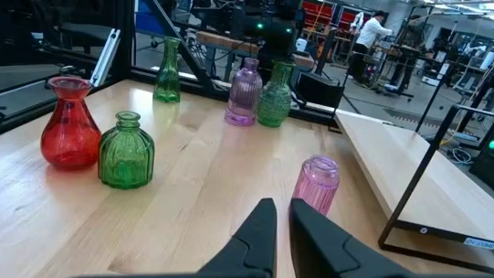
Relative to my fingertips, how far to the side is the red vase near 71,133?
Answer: left: 21.8 cm
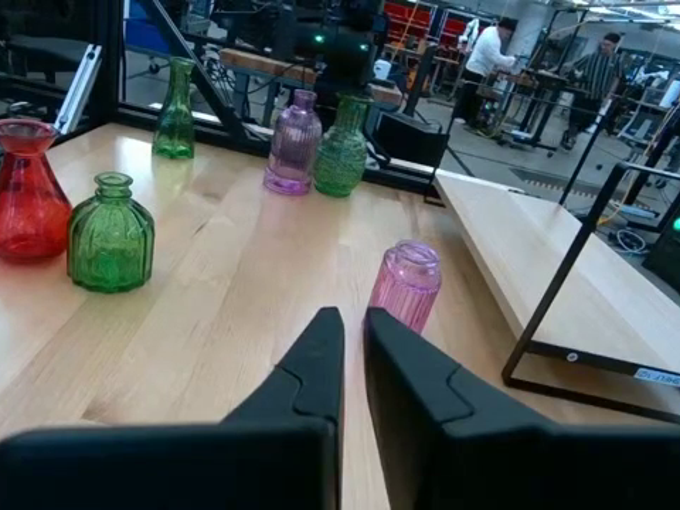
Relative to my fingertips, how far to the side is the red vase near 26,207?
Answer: left: 21.9 cm
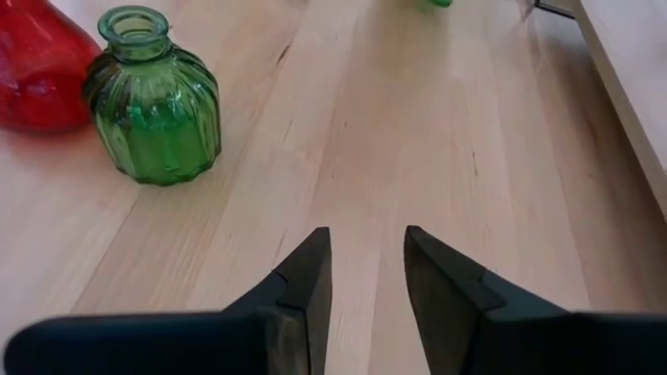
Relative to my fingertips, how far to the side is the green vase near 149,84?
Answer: left: 9.5 cm
